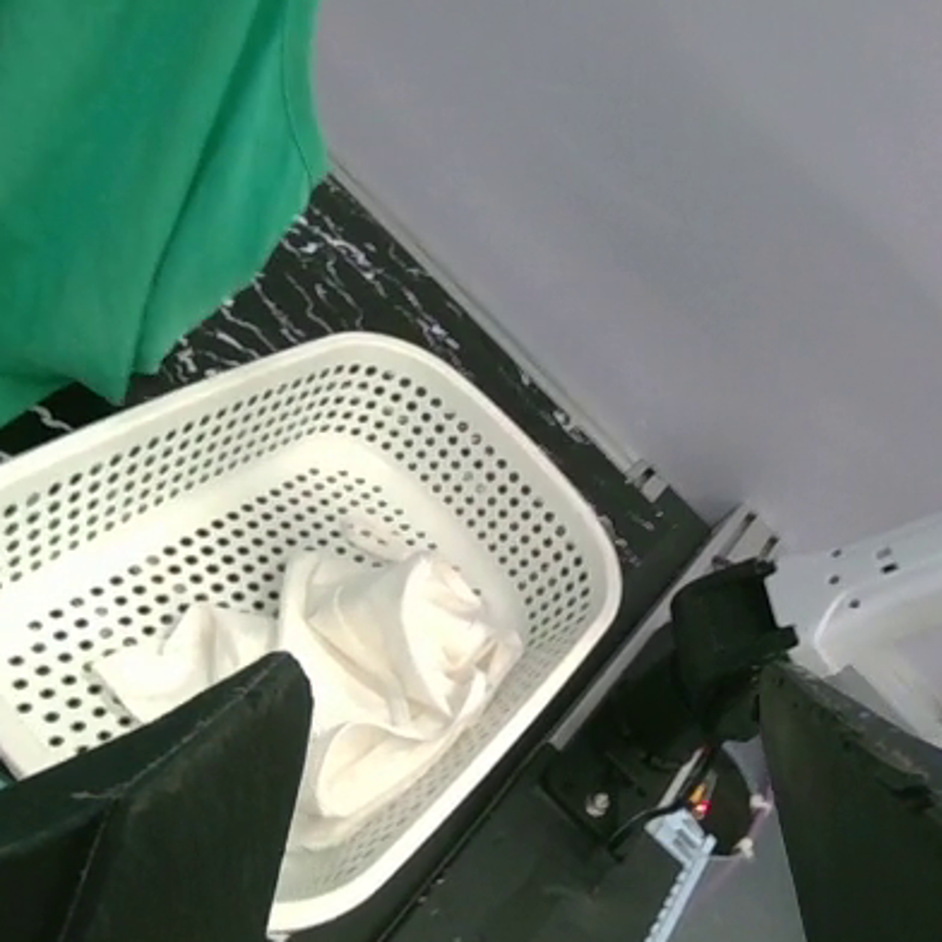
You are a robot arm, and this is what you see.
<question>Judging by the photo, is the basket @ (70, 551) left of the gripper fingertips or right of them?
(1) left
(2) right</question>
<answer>(1) left</answer>
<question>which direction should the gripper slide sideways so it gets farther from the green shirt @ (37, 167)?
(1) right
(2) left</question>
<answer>(1) right</answer>
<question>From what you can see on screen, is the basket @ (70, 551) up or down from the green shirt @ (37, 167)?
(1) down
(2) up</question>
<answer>(1) down</answer>
